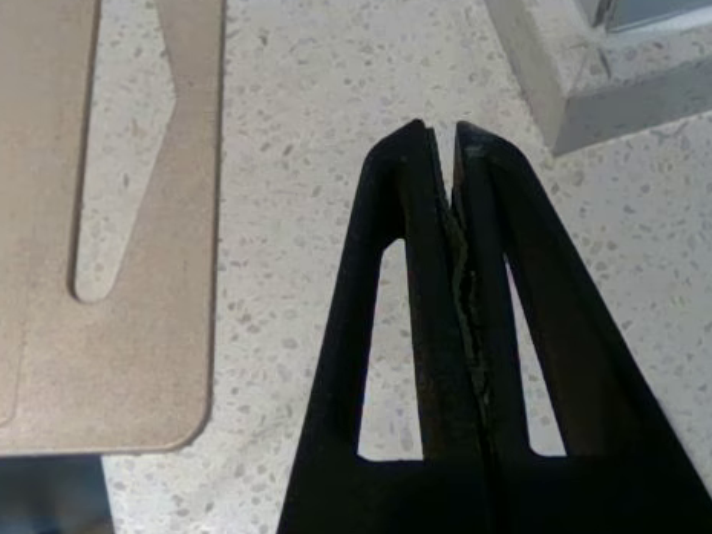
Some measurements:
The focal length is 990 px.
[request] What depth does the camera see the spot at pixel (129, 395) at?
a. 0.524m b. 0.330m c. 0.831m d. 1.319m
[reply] b. 0.330m
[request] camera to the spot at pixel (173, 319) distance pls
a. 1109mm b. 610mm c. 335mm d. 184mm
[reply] c. 335mm
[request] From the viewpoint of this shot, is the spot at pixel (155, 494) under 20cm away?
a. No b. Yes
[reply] a. No
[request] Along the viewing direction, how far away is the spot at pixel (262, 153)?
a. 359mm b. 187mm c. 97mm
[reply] a. 359mm
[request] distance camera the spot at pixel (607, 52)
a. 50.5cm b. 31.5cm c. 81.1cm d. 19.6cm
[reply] b. 31.5cm
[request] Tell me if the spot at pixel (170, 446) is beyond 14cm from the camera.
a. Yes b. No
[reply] a. Yes
